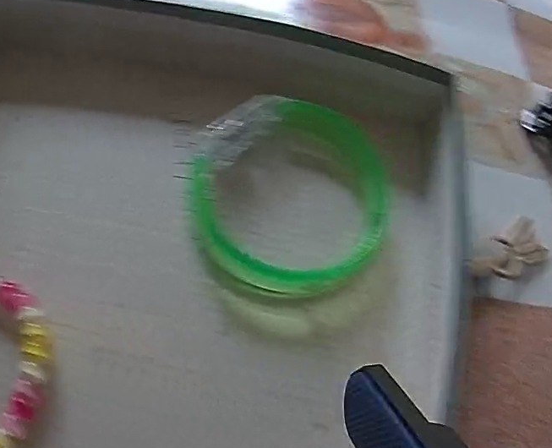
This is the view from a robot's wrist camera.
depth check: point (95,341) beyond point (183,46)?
No.

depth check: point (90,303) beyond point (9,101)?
No.

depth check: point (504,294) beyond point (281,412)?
Yes.

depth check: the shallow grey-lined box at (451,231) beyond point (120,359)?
Yes.

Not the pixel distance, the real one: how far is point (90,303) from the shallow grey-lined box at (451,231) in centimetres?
13.5 centimeters.

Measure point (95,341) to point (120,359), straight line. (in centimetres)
1.1 centimeters.

